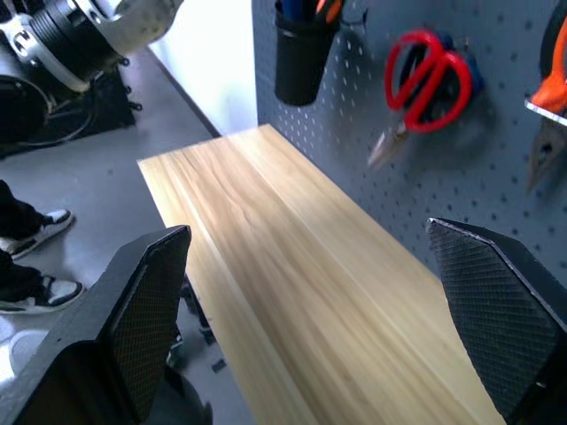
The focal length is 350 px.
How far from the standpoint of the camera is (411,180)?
18.24 inches

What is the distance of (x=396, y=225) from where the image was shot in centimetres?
52.5

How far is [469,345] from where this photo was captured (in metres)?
0.083

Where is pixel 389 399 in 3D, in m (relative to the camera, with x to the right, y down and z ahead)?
(0.115, 0.199, 0.362)

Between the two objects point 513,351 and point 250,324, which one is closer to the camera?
point 513,351

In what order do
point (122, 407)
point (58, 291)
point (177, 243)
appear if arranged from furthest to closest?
point (58, 291) > point (177, 243) > point (122, 407)

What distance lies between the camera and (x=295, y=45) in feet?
1.349

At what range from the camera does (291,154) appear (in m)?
0.706

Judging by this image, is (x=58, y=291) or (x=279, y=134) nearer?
(x=279, y=134)

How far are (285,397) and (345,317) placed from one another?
12.1cm

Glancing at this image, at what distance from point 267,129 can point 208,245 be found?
353mm

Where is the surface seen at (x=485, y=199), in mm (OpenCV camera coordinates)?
(220, -12, 370)

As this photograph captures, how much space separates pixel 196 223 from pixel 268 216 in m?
0.118

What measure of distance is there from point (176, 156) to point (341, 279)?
430 mm

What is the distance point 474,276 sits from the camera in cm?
8.1

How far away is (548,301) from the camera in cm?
6.2

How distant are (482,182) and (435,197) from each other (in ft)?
0.237

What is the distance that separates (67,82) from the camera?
282 mm

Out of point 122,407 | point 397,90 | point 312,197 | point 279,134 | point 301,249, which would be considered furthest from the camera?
point 279,134

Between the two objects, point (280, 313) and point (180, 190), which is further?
point (180, 190)

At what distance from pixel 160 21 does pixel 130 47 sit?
0.111ft

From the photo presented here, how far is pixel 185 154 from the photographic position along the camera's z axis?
71.7cm

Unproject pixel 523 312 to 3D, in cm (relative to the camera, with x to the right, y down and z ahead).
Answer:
(4.6, 1.9, 6.5)
